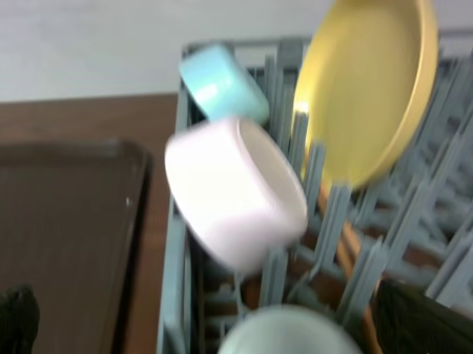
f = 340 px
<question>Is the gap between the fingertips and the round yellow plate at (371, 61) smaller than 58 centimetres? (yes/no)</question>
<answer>Yes</answer>
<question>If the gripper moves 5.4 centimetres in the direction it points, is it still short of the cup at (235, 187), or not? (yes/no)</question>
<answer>Yes</answer>
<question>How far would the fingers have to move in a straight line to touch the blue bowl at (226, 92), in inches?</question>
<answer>10.8 inches, roughly.</answer>
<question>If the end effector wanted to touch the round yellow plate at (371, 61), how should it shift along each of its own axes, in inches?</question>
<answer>The gripper should go 5.9 inches right, 1.9 inches up and 9.6 inches forward.</answer>
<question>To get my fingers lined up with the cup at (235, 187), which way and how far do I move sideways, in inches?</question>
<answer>It's 0.8 inches right.</answer>
